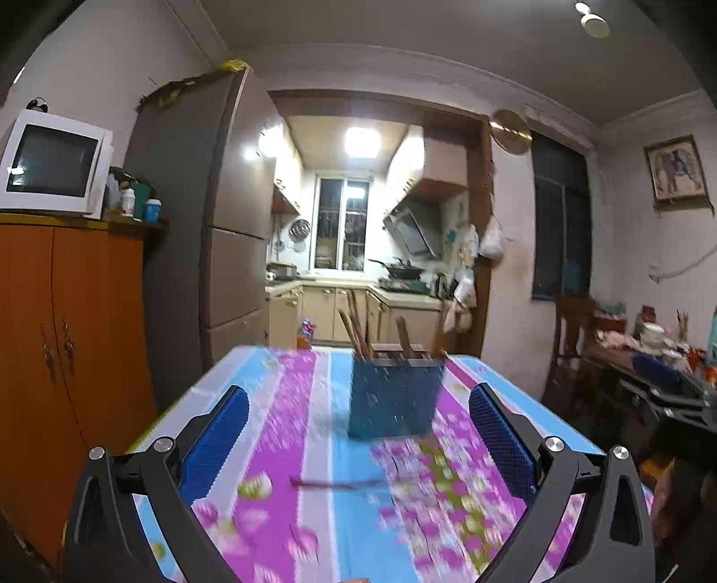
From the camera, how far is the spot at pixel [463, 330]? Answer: 168.7cm
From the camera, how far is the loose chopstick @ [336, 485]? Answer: 29.8cm
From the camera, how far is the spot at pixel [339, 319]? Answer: 330.8cm
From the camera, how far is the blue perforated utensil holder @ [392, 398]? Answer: 39.1cm
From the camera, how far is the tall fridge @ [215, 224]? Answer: 81.9cm
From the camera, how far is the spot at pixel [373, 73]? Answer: 133.9cm
